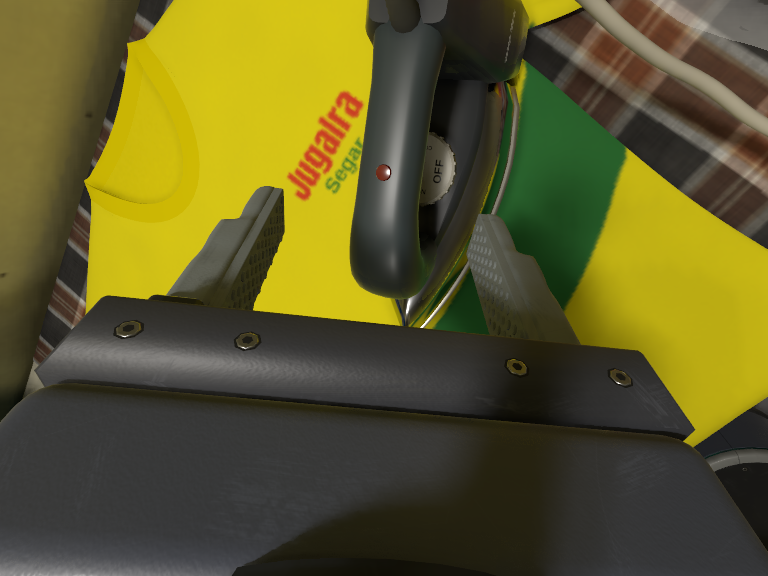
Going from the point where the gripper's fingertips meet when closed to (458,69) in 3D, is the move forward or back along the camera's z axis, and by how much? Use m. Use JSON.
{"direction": "forward", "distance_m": 0.057}

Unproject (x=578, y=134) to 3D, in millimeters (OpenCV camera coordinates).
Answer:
(131, -103, 263)

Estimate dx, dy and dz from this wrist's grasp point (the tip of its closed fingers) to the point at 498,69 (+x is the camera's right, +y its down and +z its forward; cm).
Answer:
(6.7, -9.7, 6.0)

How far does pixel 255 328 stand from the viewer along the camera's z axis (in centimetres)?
7.4

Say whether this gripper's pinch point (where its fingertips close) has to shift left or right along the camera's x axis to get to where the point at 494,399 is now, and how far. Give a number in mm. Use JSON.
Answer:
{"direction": "right", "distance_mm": 21}

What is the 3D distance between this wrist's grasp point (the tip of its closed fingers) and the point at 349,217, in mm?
175

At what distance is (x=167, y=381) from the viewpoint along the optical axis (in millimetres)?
62

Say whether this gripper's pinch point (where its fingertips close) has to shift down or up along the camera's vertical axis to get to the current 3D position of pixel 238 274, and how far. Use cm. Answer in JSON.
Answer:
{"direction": "down", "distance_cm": 2.3}

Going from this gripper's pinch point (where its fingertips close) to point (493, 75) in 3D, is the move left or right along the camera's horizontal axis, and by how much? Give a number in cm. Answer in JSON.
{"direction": "right", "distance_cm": 6.5}

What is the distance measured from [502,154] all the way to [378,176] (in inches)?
4.44

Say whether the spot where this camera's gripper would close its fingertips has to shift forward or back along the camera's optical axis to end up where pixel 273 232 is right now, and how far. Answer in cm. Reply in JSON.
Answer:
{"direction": "back", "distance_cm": 2.1}

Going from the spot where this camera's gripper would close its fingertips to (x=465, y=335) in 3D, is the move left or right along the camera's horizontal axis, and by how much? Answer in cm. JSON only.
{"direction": "right", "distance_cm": 1.8}

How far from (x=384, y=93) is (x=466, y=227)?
11.5 centimetres

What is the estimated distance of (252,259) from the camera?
11.7 cm

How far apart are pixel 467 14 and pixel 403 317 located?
0.19m

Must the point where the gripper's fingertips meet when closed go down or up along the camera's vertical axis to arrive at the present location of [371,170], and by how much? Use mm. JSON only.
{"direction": "up", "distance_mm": 29}

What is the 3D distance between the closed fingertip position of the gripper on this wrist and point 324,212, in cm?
18.7

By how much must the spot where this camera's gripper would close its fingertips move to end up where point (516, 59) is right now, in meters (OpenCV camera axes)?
(0.082, -0.112, 0.076)

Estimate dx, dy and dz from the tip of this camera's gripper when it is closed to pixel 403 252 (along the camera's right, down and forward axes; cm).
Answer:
(1.2, 0.9, 3.5)

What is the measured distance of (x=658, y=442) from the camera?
0.07 metres
